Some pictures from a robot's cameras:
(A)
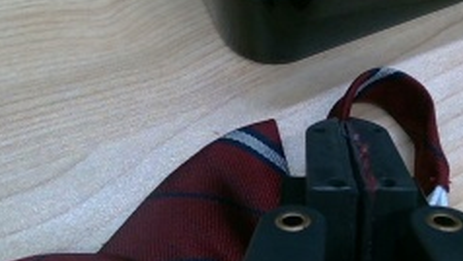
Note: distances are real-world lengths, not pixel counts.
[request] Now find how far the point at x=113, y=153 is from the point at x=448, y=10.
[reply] 11.4 centimeters.
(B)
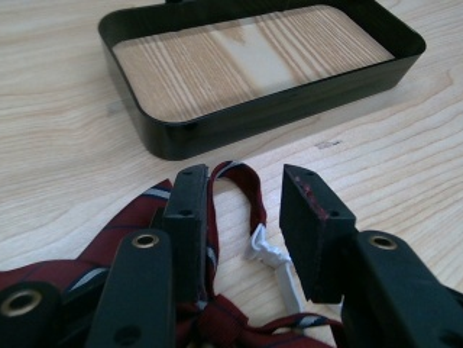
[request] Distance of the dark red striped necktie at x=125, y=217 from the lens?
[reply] 12.7 centimeters.
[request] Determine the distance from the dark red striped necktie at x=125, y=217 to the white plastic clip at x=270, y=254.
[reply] 6.3 centimeters.
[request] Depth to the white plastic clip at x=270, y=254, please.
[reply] 13.7 centimeters.
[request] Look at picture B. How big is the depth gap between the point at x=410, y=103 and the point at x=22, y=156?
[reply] 7.2 centimeters.
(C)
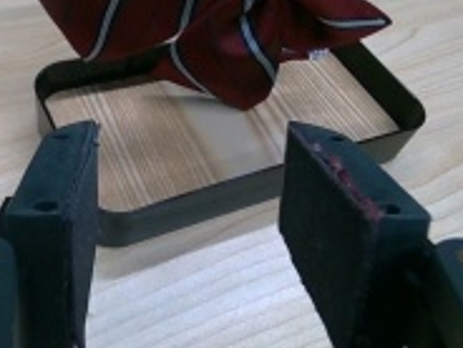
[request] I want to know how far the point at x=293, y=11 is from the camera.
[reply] 25.3 centimeters.
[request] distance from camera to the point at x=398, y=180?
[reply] 32.4 centimeters.
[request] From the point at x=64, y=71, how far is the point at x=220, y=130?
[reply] 8.9 centimeters.
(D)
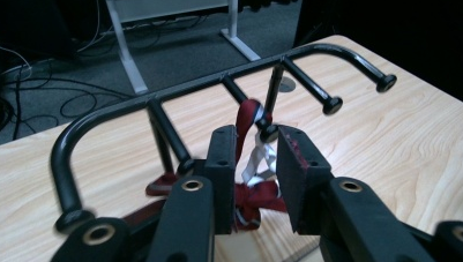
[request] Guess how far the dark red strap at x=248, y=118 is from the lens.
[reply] 11.7 centimeters.
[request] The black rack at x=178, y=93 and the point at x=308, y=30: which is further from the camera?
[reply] The point at x=308, y=30.
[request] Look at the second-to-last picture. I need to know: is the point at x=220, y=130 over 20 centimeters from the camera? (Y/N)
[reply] Y.
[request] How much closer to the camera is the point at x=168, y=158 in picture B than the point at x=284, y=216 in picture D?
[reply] 11.3 centimeters.
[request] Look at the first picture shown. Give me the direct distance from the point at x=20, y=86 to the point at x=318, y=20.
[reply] 8.6 centimeters.
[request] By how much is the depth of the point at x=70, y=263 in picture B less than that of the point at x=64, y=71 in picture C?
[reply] 16.8 centimeters.
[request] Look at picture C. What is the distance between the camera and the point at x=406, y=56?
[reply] 39.9 centimeters.
